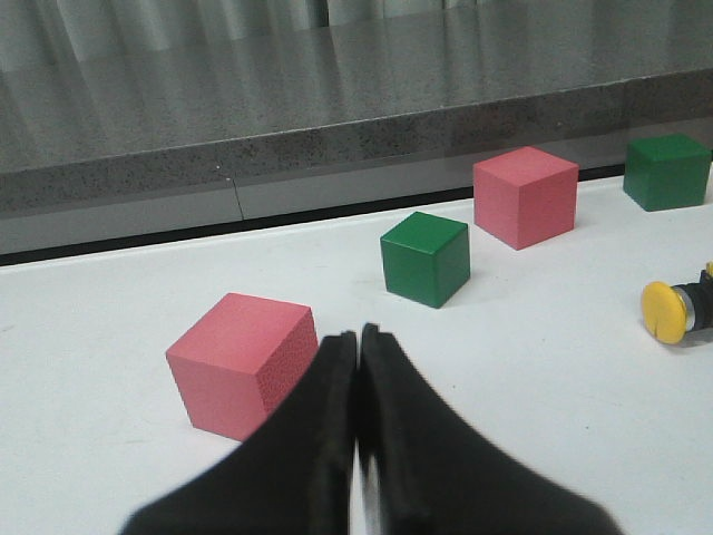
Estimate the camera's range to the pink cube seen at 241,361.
29.4 cm
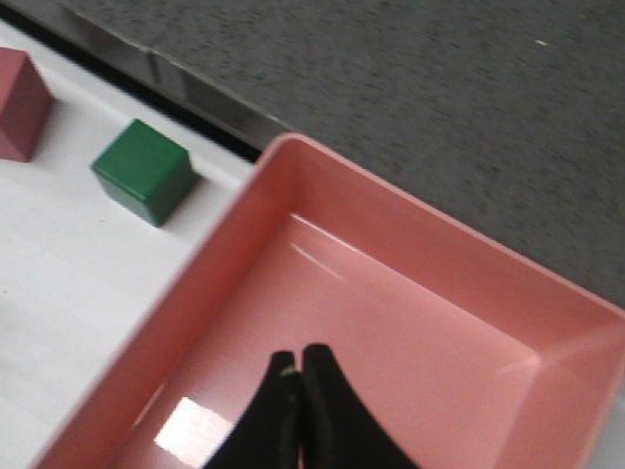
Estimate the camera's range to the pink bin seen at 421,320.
42.3 cm
